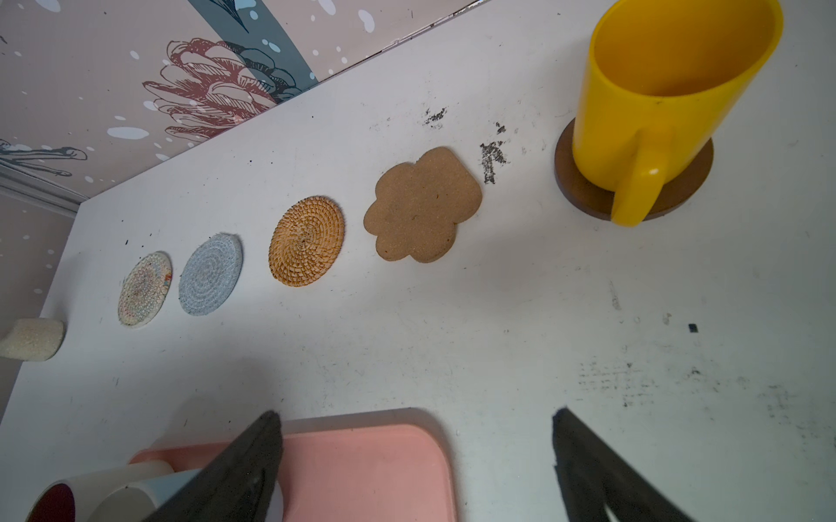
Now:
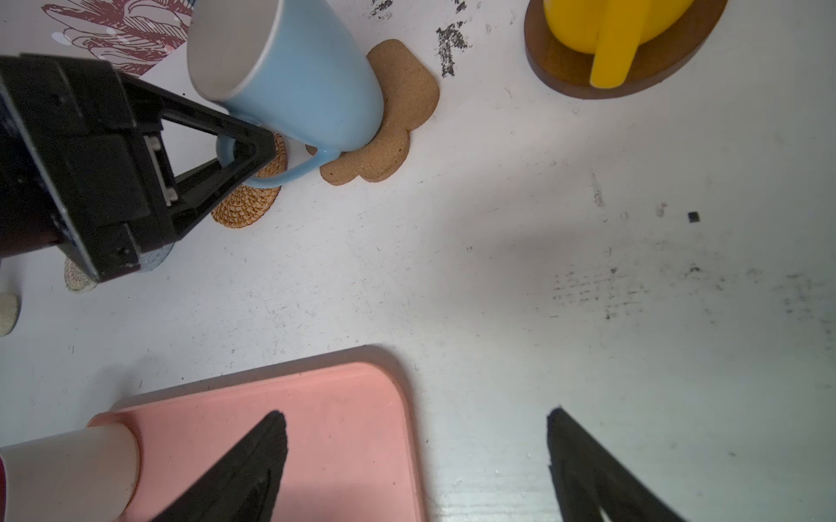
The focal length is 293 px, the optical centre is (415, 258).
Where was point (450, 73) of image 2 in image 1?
[491, 181]
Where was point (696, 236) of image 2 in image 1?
[695, 344]
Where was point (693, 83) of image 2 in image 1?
[689, 220]
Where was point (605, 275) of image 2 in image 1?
[622, 368]
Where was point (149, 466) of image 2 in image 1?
hidden
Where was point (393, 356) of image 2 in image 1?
[436, 420]
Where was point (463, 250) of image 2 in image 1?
[500, 332]
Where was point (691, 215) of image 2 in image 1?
[691, 327]
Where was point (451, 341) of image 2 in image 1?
[489, 412]
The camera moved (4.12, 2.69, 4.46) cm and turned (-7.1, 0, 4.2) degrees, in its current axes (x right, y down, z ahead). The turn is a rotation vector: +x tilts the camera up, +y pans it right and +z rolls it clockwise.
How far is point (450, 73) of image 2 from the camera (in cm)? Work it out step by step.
In image 1: (491, 181)
Lens distortion: small, but non-square pixels can throw off triangulation
Depth by eye ≈ 23.5 cm
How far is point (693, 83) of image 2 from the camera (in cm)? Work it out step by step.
In image 1: (689, 220)
Lens distortion: small, but non-square pixels can throw off triangulation
Depth by eye ≈ 17.1 cm
